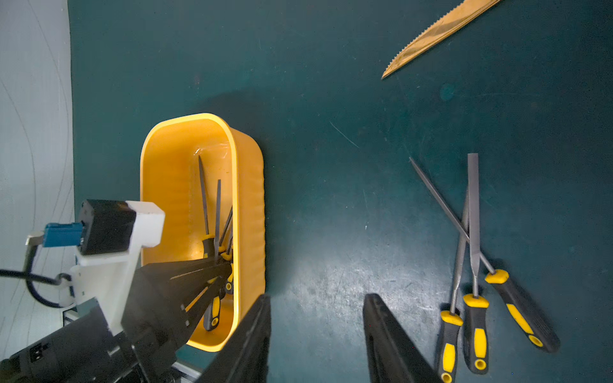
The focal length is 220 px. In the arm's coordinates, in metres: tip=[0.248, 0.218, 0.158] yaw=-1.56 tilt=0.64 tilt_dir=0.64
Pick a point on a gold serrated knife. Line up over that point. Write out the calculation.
Gold serrated knife: at (448, 23)
Spot straight below the gripper: (364, 246)
Gap right in the image: about 0.082 m
Gap up in the image: about 0.208 m
Image right, in the arm's axes = (cos(yaw), sin(yaw)) = (cos(-1.56), sin(-1.56)) = (0.011, -1.000)
Image up, in the arm's axes = (-sin(yaw), cos(yaw)) = (1.000, 0.011)
Move = gap right * image right + gap up * image up = 0.082 * (0.011, -1.000) + 0.208 * (1.000, 0.011) = (0.209, -0.080) m
Target = tip + move = (0.248, 0.218) + (0.209, -0.080) = (0.457, 0.138) m
Length of the move = sqrt(0.209^2 + (-0.080)^2) = 0.224 m
Already lined up (within 0.02 m)? 0.224 >= 0.02, so no
